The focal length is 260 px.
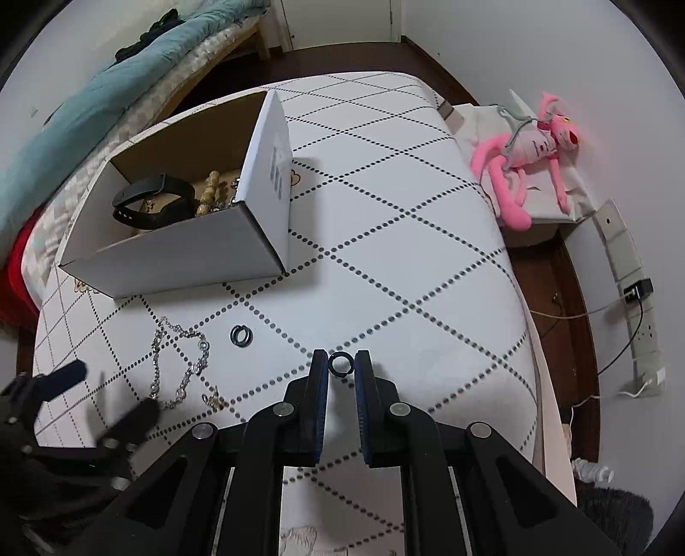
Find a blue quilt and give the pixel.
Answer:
(86,99)

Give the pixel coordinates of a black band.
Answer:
(150, 203)

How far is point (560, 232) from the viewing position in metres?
0.541

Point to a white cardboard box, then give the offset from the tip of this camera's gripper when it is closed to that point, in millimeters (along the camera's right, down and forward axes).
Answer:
[180, 252], offset (-91, -58, -1)

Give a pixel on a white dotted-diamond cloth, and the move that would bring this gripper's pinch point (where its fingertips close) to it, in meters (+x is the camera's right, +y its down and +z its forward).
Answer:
[407, 265], offset (0.041, -0.052, 0.032)

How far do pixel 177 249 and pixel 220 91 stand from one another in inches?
70.88

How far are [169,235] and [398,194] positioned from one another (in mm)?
154

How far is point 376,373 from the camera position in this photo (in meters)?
0.140

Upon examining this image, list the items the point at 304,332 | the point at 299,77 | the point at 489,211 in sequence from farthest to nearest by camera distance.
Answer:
the point at 299,77
the point at 489,211
the point at 304,332

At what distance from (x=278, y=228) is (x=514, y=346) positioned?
161mm

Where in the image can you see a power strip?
[633, 291]

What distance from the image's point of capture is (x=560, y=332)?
527 millimetres

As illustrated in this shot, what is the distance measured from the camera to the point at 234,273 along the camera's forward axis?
6.28 inches

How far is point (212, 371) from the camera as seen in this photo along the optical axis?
0.149 metres

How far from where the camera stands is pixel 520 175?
0.495 meters

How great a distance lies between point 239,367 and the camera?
0.487ft

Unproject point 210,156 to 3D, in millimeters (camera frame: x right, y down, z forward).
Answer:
(-114, -119, 192)

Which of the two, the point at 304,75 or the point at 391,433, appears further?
the point at 304,75

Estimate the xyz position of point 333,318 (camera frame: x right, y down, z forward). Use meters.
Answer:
(-0.004, 0.016, 0.154)

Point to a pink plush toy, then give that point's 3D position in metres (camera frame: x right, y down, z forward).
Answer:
[526, 154], at (0.455, -0.332, 0.459)

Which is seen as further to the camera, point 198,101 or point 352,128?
point 198,101

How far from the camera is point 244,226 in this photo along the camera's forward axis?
11.7 centimetres

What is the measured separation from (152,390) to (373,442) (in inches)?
6.57
